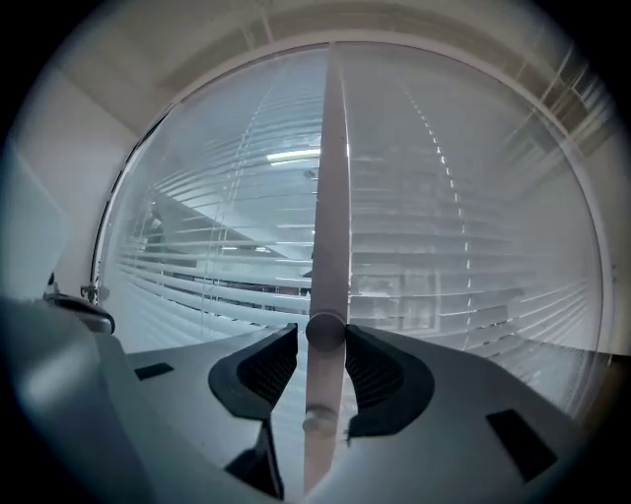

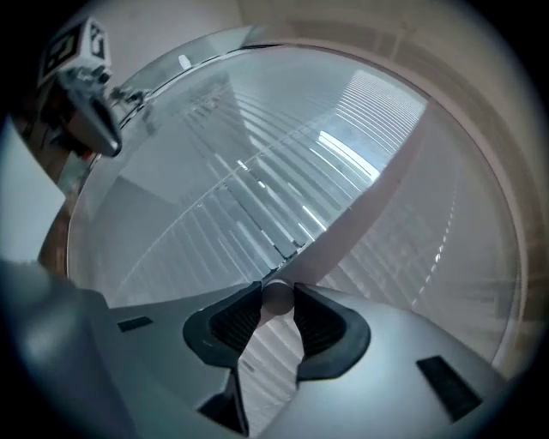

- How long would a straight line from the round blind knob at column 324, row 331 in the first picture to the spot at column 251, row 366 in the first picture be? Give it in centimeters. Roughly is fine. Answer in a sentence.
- The distance is about 6 centimeters.
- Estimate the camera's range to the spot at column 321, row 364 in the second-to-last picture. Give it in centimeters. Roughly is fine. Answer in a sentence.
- The spot at column 321, row 364 in the second-to-last picture sits about 10 centimeters away.
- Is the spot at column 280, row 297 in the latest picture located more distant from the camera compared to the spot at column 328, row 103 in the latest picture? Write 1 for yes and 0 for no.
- 0
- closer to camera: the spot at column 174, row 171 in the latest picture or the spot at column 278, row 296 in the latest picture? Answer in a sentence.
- The spot at column 278, row 296 in the latest picture sits closer.
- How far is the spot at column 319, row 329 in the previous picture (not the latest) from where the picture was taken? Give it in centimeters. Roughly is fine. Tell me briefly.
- Maybe 10 centimeters.
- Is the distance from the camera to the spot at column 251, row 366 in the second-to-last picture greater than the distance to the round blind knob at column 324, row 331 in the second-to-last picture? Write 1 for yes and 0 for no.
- 0
